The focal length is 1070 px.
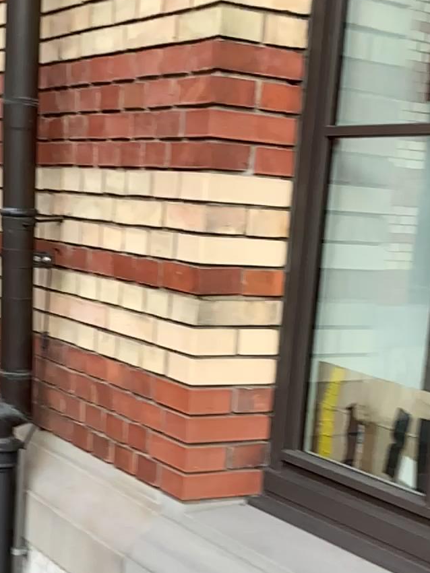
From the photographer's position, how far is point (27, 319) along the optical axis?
3.12m

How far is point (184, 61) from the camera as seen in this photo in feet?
8.57

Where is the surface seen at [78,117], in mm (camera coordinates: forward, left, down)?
(2963, 371, -455)

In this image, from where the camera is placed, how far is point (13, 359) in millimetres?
3020

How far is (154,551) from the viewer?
2.48 m

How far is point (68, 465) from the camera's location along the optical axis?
9.74 feet

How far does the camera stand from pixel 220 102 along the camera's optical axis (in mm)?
2534

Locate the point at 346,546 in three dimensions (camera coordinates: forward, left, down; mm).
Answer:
(2304, -287, 566)

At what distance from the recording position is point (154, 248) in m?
2.65

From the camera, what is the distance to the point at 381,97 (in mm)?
2779

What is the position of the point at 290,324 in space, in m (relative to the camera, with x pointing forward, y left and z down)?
(2.58, -0.18, 0.09)

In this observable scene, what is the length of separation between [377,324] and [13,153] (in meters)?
1.10

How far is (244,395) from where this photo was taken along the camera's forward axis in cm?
256
